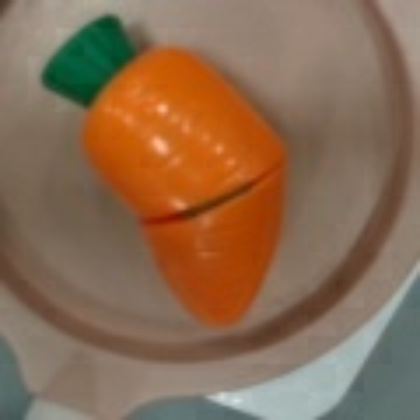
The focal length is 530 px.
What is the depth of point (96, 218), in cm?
14.4
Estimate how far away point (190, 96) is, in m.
0.11
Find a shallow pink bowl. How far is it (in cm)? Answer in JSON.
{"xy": [369, 264], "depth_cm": 14.2}
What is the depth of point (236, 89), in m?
0.13
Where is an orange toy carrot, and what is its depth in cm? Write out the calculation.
Location: (187, 180)
Endpoints: (122, 196), (252, 115)
Apparent span = √((252 - 122)² + (196 - 115)²) = 153 px
Physical span ≈ 3.3 cm
Depth = focal length · physical span / apparent span = 530 · 3.3 / 153 = 11.4 cm
